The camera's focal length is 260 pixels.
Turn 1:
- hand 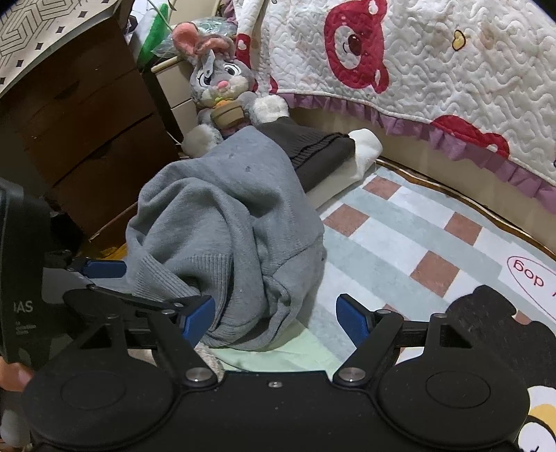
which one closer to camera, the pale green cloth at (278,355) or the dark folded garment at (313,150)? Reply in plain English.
The pale green cloth is closest.

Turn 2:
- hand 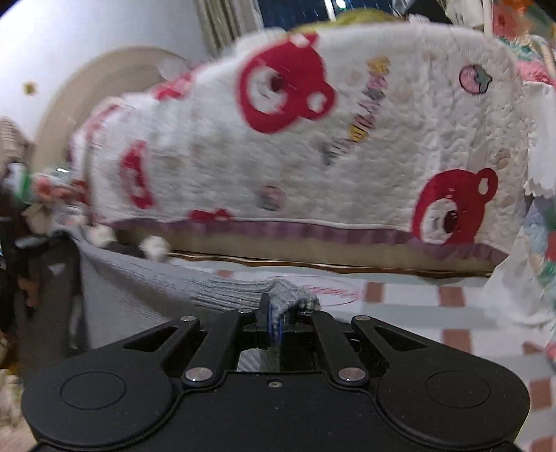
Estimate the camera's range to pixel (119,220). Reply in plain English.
It's roughly 90.8 cm from the lens.

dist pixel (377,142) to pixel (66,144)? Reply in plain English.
Just about 148.1 cm.

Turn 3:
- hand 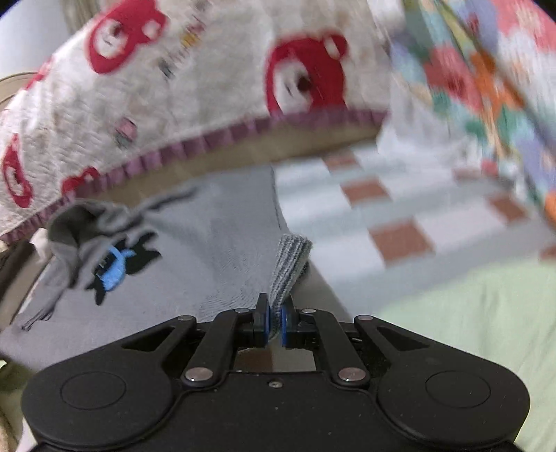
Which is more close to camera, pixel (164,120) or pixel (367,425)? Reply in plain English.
Closer: pixel (367,425)

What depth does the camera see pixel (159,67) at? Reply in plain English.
Close to 45.0 cm.

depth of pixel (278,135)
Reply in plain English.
Somewhere near 52.9 cm.

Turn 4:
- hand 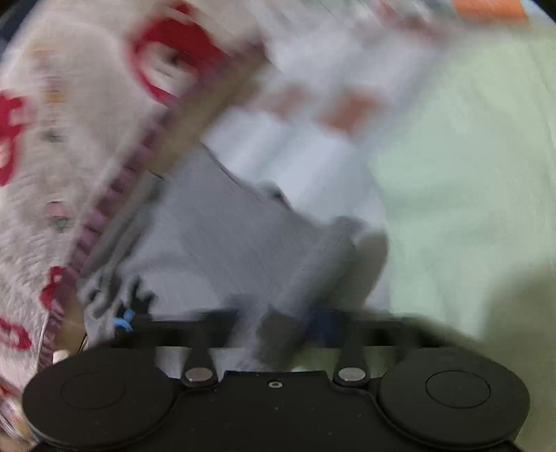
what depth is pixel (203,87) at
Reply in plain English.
Looks like 42.5 cm.

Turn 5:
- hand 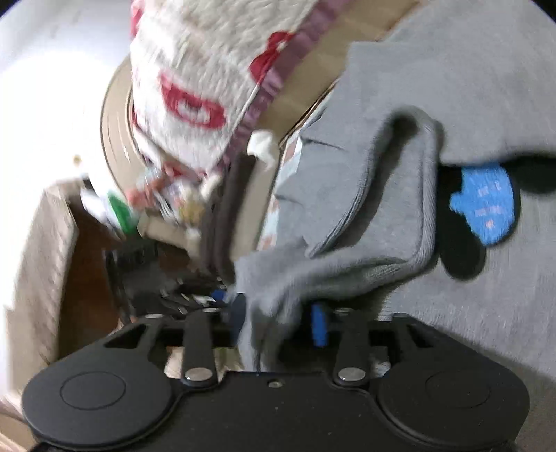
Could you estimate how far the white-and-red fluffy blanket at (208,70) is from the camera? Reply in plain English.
51.6 cm, roughly.

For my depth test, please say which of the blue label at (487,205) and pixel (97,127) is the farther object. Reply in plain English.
My answer is pixel (97,127).

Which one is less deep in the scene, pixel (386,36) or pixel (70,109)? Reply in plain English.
Pixel (386,36) is nearer.

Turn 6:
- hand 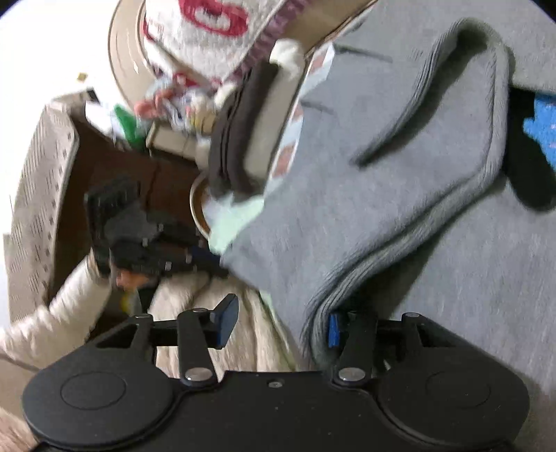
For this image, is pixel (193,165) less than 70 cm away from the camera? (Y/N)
N

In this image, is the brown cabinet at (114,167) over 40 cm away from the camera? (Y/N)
Y

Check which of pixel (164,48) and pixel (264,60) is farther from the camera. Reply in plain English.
Pixel (164,48) lies farther out.

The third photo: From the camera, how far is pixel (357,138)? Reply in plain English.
52.6 cm.

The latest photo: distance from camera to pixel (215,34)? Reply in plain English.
Roughly 57.4 cm.

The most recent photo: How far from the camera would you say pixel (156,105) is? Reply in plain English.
It's about 79.9 cm away.

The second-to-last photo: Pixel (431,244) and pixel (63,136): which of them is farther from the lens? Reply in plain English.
Pixel (63,136) lies farther out.

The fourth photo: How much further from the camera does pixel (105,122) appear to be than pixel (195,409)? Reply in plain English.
Pixel (105,122) sits 35.4 cm further back.

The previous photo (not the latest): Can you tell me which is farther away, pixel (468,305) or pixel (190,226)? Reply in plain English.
It would be pixel (190,226).

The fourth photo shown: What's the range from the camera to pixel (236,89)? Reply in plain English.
48.8 cm from the camera.

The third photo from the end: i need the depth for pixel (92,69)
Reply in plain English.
Roughly 33.0 cm.

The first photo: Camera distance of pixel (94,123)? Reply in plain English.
About 45.4 cm from the camera.

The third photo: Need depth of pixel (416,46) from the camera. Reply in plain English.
Approximately 35.8 cm.

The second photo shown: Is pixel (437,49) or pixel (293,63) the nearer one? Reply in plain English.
Pixel (437,49), it seems.

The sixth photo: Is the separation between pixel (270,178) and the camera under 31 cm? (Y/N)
N

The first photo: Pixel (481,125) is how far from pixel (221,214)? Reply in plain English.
Just about 47.9 cm.

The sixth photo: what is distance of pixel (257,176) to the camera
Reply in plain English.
52.0 cm or so.

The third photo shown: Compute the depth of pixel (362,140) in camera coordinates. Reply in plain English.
Somewhere near 52.8 cm.

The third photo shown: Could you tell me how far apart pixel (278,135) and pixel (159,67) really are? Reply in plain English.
roughly 32.7 cm

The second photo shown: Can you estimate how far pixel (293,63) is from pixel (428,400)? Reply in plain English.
I get 57.9 cm.

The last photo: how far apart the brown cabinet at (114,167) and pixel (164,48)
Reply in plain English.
Just about 49.2 cm.

